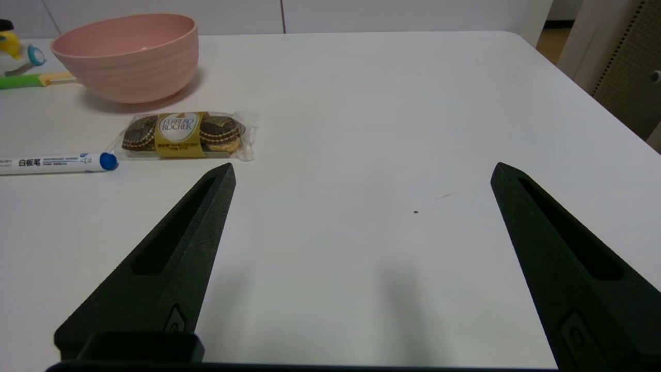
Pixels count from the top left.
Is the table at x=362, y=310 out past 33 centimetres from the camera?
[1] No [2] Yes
[1] No
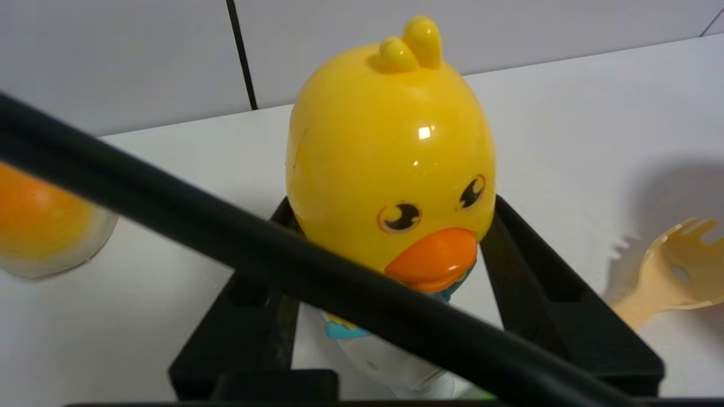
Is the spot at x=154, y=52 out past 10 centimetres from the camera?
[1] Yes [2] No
[1] Yes
